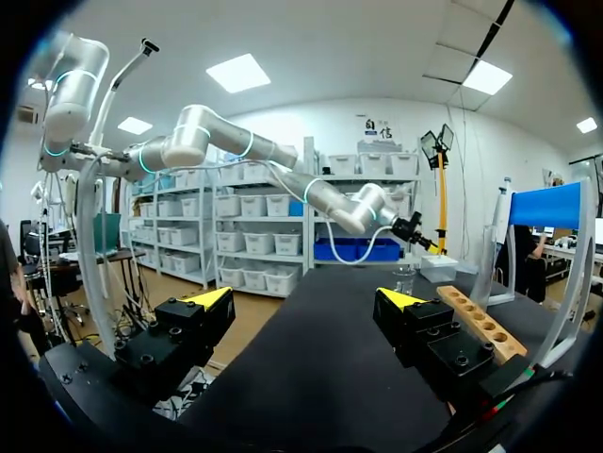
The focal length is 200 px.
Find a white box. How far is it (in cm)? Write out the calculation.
Location: (258, 243)
Edges: (245, 243), (273, 243)
Span in pixels = 273 - 245 = 28 px
Real span ≈ 32.4 cm
Distance = focal length · real span / span in pixels = 200 · 32.4 / 28 = 231.4 cm
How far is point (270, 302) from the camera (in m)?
2.07
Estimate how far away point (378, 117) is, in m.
2.28
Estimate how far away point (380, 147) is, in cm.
228.8
